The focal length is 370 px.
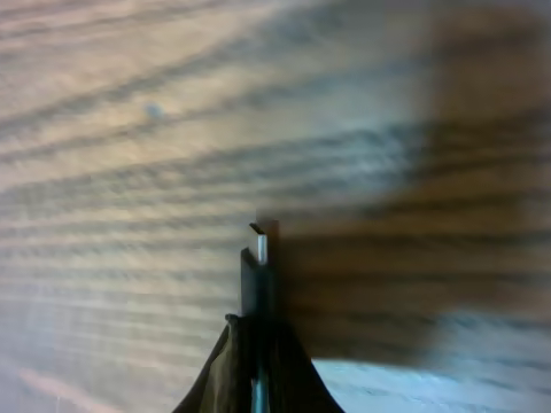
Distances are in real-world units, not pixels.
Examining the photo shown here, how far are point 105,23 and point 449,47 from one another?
0.076 meters

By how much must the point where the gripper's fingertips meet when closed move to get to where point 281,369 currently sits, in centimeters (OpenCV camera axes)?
(0.2, -0.4, -2.7)

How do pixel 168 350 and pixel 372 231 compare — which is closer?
pixel 372 231

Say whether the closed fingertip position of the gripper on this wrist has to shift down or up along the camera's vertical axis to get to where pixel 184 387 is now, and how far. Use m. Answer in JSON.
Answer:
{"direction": "down", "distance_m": 0.024}

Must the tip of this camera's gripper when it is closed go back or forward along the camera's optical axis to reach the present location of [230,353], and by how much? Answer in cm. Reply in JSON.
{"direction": "back", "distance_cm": 2.2}

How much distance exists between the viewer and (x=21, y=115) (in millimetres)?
108

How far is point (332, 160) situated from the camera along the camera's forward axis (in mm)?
78

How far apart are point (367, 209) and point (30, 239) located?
11.4 centimetres

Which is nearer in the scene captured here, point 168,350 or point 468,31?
point 468,31

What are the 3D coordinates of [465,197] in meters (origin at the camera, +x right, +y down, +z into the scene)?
(0.036, -0.002, 0.071)

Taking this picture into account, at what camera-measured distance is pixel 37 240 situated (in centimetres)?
12.4

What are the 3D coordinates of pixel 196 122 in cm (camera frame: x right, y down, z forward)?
(-1.8, -2.0, 8.7)

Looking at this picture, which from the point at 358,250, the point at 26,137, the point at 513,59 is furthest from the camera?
the point at 26,137

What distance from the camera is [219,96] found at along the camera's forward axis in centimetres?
8.3

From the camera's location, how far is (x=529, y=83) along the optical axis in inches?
2.44

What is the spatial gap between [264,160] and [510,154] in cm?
4.8

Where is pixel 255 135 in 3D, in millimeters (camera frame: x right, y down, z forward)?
(-4, -16, 83)

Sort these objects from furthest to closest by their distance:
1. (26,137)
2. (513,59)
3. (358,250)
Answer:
1. (26,137)
2. (358,250)
3. (513,59)

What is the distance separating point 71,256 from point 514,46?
0.421 ft

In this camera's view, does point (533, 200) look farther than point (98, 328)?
No

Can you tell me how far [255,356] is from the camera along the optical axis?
8.1 centimetres

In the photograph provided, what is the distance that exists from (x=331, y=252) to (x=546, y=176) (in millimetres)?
43

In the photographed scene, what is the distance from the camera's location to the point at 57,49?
0.313 feet

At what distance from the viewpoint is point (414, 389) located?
89 millimetres

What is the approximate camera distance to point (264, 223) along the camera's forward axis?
0.292 feet

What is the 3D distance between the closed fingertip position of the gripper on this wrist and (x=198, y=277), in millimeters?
26

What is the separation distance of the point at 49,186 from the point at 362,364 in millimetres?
104
